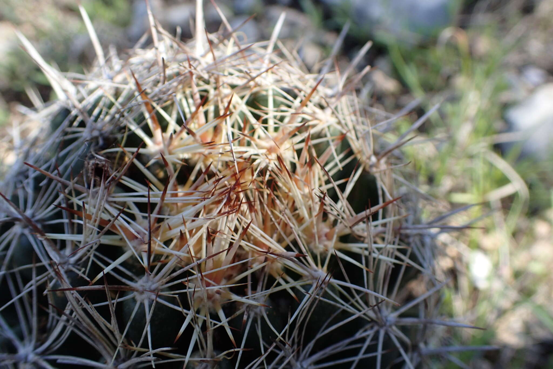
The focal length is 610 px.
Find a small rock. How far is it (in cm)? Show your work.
Position in the image: (480, 269)
Edge pixels: (478, 250), (482, 289)
Span in pixels = √((482 - 478)² + (289 - 250)²) = 39 px
True span ≈ 1.4 cm
Depth = focal length · true span / span in pixels = 610 · 1.4 / 39 = 21.9 cm
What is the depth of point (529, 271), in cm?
21.6
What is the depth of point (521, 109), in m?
0.255
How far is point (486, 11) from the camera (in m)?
0.288
